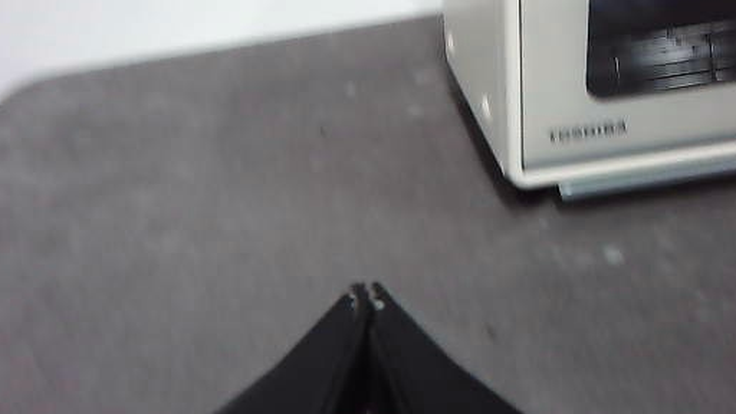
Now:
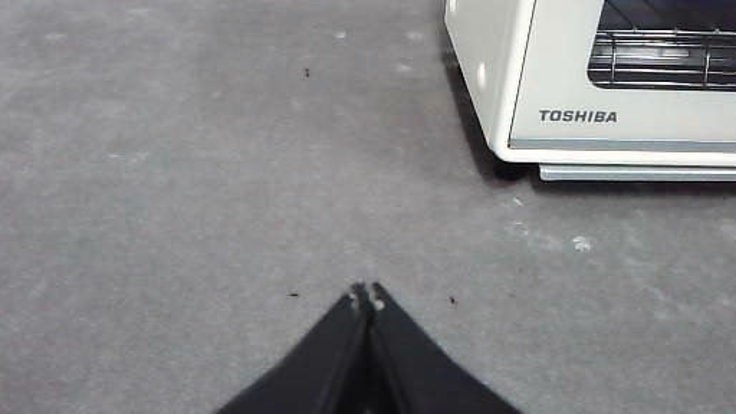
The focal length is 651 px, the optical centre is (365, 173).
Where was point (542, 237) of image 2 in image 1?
[573, 256]
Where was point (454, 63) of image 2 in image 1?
[462, 99]
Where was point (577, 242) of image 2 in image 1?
[608, 255]
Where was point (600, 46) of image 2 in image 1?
[596, 60]
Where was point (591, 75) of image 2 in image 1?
[592, 90]
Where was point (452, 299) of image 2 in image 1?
[489, 331]
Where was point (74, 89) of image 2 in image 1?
[105, 184]
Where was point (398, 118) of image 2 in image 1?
[415, 161]
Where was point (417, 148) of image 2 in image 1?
[437, 187]
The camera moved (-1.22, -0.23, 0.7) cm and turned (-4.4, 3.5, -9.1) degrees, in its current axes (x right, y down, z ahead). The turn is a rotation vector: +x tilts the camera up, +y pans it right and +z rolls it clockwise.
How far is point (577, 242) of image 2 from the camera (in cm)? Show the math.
Match in image 1: (608, 255)
Lens distortion: small
Corrected for the turn = (608, 255) rotated by (4.4, -3.5, 9.1) degrees = (550, 237)
Shift in x = 550 - 577 = -27 px
Pixels from centre = 550 - 365 = 185 px
Depth = (focal length · move right - pixels from centre · move ahead) / shift = (651 · (-1.22) - 185 · 0.7) / (-27) = (-794.22 - 129.5) / (-27) = -923.72 / (-27) = 34.2 cm
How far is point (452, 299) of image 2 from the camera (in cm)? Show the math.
Match in image 1: (489, 331)
Lens distortion: small
Corrected for the turn = (489, 331) rotated by (4.4, -3.5, 9.1) degrees = (425, 292)
Shift in x = 425 - 452 = -27 px
Pixels from centre = 425 - 365 = 60 px
Depth = (focal length · move right - pixels from centre · move ahead) / shift = (651 · (-1.22) - 60 · 0.7) / (-27) = (-794.22 - 42) / (-27) = -836.22 / (-27) = 31.0 cm
